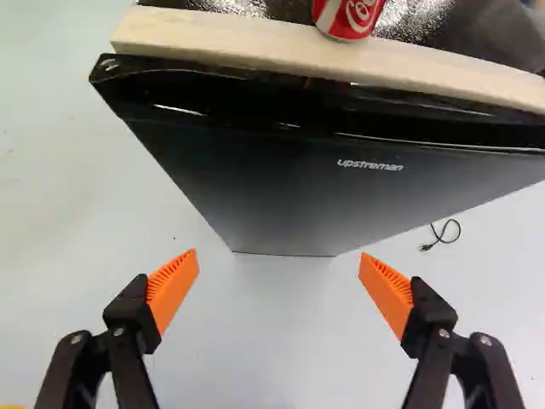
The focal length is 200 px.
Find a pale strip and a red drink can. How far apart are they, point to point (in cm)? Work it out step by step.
Pale strip: pixel (256, 43), depth ≈ 16.6 cm
Red drink can: pixel (348, 17), depth ≈ 15.9 cm
Difference across the image ≈ 7.6 cm
Depth difference = 16.6 - 15.9 = 0.7 cm
Distance = sqrt(difference across the image^2 + depth difference^2) = sqrt(7.6^2 + 0.7^2) = 7.6 cm
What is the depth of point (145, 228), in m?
0.861
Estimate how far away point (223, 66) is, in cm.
16.5
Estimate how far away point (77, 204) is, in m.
0.857
